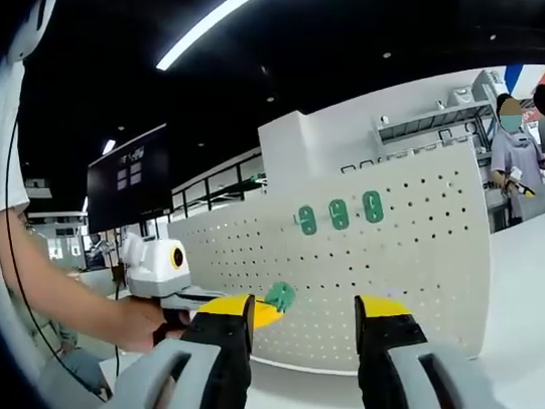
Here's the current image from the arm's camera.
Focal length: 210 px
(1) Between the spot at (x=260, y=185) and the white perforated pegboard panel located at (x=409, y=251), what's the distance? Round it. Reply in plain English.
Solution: Straight line: 13 feet.
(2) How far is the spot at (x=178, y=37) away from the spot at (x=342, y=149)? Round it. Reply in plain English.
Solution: It's about 8 feet.
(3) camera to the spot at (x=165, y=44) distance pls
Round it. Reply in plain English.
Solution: Roughly 5 feet from the viewpoint.
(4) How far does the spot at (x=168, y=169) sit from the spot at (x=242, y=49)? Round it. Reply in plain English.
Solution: Estimated: 6 feet.
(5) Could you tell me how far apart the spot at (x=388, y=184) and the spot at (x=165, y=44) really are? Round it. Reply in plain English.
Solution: 8 feet or so.
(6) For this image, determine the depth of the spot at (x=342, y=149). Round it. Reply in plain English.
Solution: Somewhere near 9 feet.
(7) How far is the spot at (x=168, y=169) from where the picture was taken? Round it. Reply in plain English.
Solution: Roughly 2 feet from the viewpoint.
